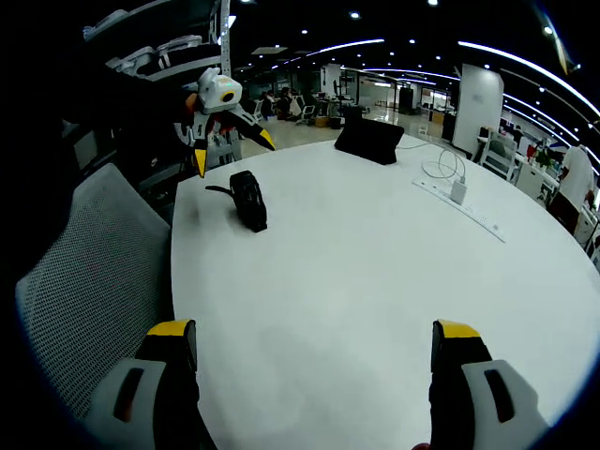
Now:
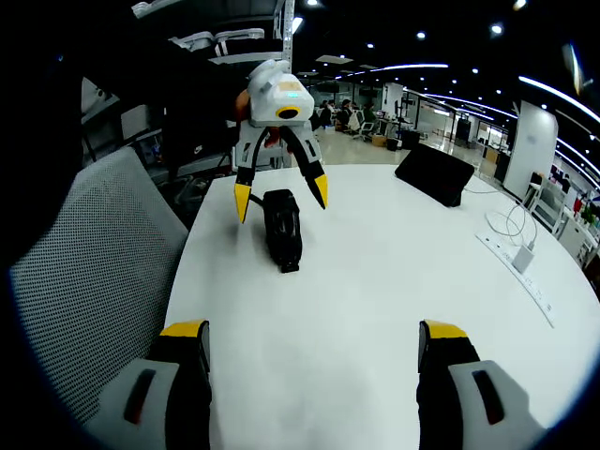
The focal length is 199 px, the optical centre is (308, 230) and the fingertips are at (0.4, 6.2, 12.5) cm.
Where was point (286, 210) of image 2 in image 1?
[249, 184]
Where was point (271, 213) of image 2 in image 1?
[239, 189]
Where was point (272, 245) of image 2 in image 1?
[244, 214]
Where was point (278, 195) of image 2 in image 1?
[240, 175]
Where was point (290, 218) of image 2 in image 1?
[253, 189]
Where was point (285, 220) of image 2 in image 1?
[250, 192]
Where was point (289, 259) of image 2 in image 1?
[258, 221]
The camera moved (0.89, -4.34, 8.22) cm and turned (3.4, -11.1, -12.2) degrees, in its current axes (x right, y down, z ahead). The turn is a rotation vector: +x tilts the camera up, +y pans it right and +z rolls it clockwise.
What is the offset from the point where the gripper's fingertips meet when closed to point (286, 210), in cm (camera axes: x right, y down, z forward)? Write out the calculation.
In image 1: (249, 184)
Lens distortion: too large to triangulate
Depth by eye ≈ 24.8 cm
Right of the camera = (x - centre x) × depth / focal length = (286 - 308) × 24.8 / 199 = -2.7 cm
Down from the camera = (y - centre y) × depth / focal length = (210 - 230) × 24.8 / 199 = -2.5 cm
Offset = (right, down, depth) - fingertips = (-2.7, -2.5, 24.8) - (0.4, 6.2, 12.5) = (-3.1, -8.7, 12.3) cm
If I closed now, would that point be between the fingertips? no
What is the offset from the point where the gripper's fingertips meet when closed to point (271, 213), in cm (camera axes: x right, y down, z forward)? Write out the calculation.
In image 1: (239, 189)
Lens distortion: too large to triangulate
Depth by eye ≈ 25.0 cm
Right of the camera = (x - centre x) × depth / focal length = (271 - 308) × 25.0 / 199 = -4.6 cm
Down from the camera = (y - centre y) × depth / focal length = (213 - 230) × 25.0 / 199 = -2.1 cm
Offset = (right, down, depth) - fingertips = (-4.6, -2.1, 25.0) - (0.4, 6.2, 12.5) = (-5.0, -8.3, 12.5) cm
If I closed now, would that point be between the fingertips? no
